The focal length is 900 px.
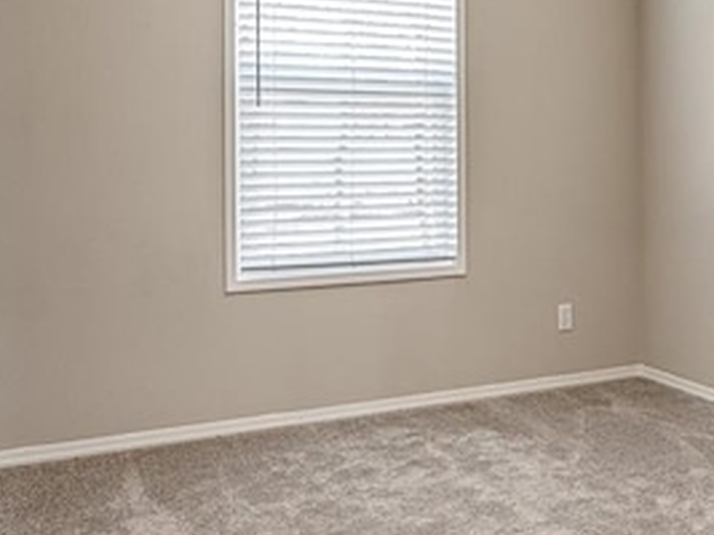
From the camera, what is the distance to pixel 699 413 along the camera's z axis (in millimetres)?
3571

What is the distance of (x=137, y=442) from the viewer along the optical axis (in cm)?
343

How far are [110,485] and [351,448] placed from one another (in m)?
0.81

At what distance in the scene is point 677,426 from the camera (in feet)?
11.2

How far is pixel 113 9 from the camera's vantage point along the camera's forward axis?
3248 mm

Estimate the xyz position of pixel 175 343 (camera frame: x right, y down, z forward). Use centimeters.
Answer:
(-66, 27, 347)

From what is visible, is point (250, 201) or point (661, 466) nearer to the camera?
point (661, 466)

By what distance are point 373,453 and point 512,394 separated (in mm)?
927

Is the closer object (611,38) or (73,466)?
(73,466)

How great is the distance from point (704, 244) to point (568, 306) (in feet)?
2.21

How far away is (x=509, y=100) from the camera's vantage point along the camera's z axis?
384 cm

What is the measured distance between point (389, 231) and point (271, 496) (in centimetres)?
128

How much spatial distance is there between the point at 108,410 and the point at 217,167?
0.96 meters

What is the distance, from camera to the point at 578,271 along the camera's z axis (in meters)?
4.05

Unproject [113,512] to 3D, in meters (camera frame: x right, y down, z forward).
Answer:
(-0.70, 0.71, 2.81)

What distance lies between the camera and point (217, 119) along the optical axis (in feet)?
11.3

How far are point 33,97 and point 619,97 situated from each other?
2491 mm

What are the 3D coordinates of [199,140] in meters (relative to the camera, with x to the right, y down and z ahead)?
(-0.58, -0.49, 3.42)

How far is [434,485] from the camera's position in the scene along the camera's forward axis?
2.93m

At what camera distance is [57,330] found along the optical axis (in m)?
3.32

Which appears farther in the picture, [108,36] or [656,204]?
[656,204]
